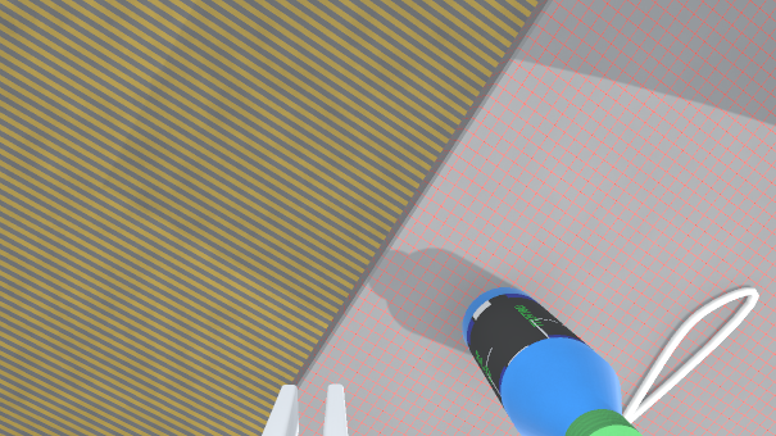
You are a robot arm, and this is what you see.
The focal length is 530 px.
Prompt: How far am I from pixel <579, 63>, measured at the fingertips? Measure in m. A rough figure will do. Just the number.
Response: 0.28

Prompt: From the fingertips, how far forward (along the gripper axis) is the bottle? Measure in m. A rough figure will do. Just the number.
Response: 0.07

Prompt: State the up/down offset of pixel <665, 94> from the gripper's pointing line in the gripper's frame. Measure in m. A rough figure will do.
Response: up by 0.11

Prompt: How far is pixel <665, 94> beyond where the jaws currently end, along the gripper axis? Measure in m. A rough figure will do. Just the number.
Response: 0.20

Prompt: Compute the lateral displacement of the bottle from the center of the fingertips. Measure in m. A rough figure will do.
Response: right by 0.11

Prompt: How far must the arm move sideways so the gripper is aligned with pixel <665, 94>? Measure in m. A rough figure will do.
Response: right by 0.21

